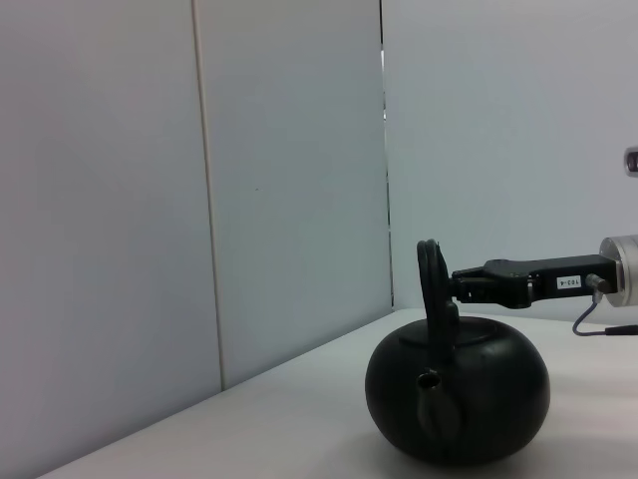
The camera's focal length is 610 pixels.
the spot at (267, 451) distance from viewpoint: 19.6 inches.
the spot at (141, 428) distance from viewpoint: 22.4 inches.
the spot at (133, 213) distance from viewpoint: 21.7 inches.
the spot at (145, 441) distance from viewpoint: 21.1 inches.
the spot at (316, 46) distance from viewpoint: 30.7 inches.
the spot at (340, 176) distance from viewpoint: 32.9 inches.
